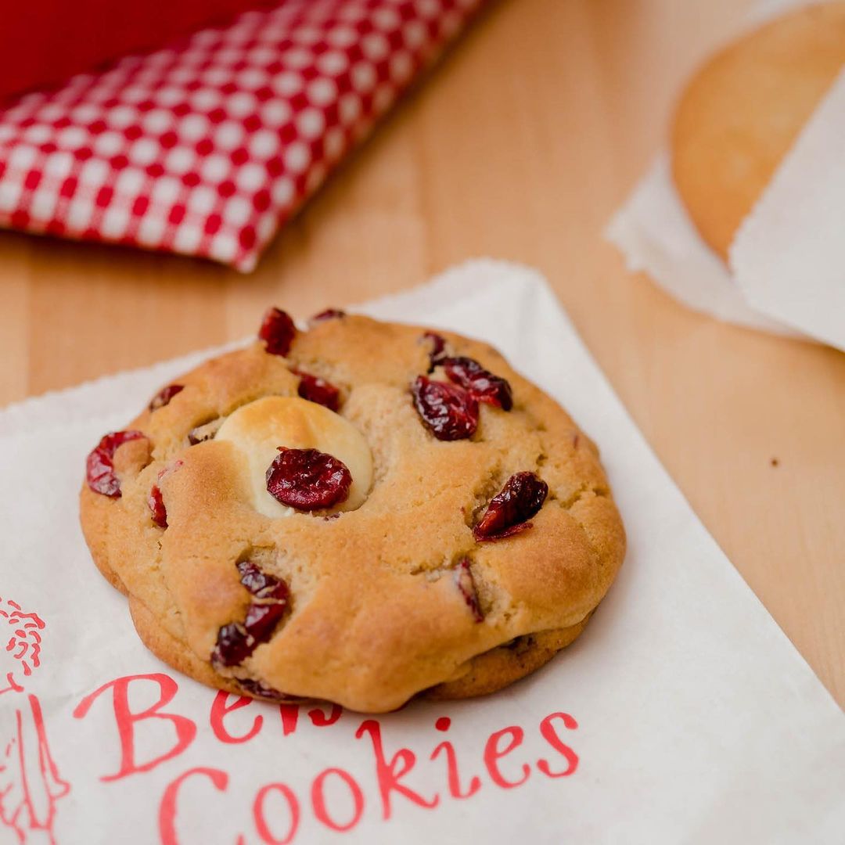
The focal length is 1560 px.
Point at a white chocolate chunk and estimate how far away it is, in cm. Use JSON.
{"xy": [294, 433], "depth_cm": 25.8}
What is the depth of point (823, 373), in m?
0.31
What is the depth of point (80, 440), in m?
0.28
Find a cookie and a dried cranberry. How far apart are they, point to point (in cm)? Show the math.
Cookie: pixel (355, 516), depth: about 25.2 cm
Dried cranberry: pixel (307, 479), depth: about 25.3 cm
Difference in the image plane: about 1.0 cm
Depth difference = 25.3 - 25.2 = 0.1 cm
Straight-line distance = sqrt(difference in the image plane^2 + depth difference^2) = sqrt(1.0^2 + 0.1^2) = 1.0 cm
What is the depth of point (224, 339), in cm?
31.8
